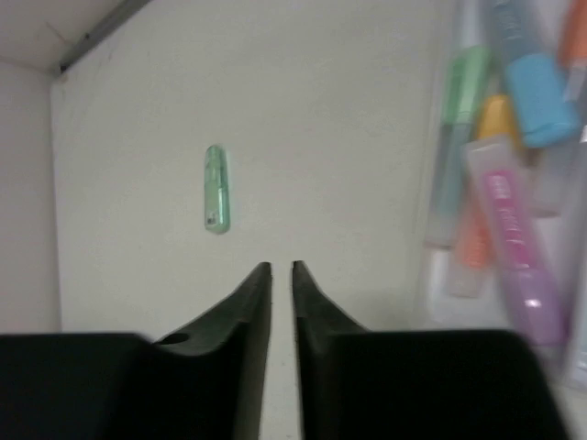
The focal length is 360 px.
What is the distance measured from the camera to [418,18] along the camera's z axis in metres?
0.249

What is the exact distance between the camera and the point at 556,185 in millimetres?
182

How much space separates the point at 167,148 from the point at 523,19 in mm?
344

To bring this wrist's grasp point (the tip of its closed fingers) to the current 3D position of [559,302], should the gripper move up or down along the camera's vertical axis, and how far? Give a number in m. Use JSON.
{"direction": "down", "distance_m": 0.022}

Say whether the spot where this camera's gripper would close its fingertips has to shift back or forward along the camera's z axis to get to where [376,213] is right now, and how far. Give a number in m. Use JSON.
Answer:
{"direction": "forward", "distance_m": 0.115}

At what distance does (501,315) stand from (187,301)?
294 mm

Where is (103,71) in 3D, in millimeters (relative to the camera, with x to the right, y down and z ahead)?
(-266, -210, 496)

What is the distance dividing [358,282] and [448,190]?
0.092 meters

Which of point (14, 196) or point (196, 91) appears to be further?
point (14, 196)

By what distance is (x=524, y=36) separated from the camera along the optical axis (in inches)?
7.55

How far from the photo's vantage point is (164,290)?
40.7 cm

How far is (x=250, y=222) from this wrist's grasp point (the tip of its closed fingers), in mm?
189

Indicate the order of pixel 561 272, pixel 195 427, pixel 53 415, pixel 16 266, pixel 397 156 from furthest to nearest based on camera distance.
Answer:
pixel 16 266 → pixel 397 156 → pixel 561 272 → pixel 195 427 → pixel 53 415

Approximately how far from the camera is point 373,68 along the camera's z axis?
0.267m

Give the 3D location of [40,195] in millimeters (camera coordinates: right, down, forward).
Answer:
(-419, -44, 591)

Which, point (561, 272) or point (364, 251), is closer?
point (561, 272)

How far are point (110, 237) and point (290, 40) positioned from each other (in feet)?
1.123

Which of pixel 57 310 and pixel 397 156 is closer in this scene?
pixel 397 156

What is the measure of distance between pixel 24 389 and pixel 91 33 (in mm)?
629

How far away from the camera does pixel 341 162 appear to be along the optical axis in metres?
0.281

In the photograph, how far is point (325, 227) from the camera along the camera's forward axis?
0.289 meters

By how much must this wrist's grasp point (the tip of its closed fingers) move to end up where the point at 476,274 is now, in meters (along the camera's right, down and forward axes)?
(0.113, 0.012, 0.065)

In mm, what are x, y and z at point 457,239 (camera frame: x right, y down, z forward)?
(96, 10, 215)

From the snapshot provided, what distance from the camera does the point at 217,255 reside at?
1.176ft

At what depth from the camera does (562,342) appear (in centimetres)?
18.5

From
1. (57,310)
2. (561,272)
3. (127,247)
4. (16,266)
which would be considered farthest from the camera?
(57,310)
